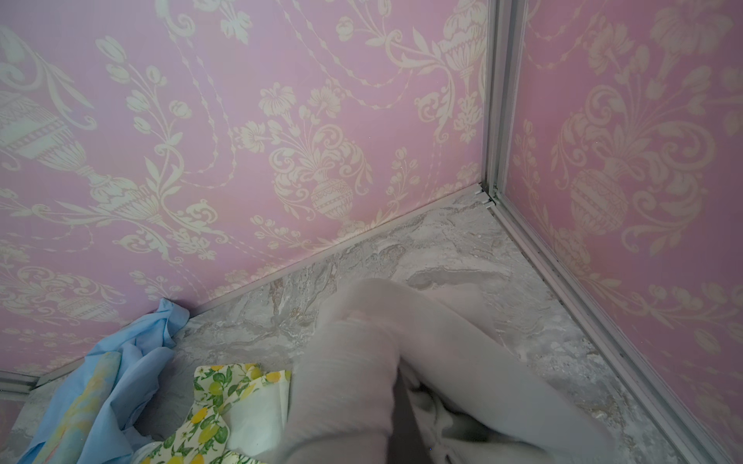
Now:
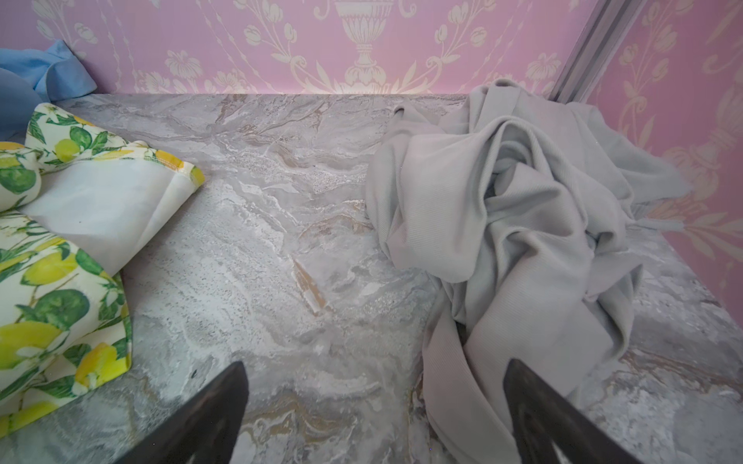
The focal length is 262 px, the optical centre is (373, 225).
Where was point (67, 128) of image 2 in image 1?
[211, 376]
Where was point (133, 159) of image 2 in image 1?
[258, 389]
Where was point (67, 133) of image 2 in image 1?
[212, 379]
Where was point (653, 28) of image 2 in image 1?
[522, 150]
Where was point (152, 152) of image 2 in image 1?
[264, 378]
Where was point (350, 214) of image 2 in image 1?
hidden
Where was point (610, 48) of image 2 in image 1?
[505, 154]
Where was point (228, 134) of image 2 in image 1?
[286, 322]
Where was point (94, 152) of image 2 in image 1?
[238, 393]
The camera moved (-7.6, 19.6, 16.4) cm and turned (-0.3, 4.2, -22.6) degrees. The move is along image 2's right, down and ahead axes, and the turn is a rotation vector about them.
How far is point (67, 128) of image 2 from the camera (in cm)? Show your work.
Match in image 1: (211, 376)
Lens distortion: small, but non-square pixels can throw off triangulation
Depth by eye ≈ 25.5 cm
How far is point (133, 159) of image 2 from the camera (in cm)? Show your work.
Match in image 1: (258, 389)
Lens distortion: small, but non-square pixels can throw off triangulation
Depth by eye ≈ 22.5 cm
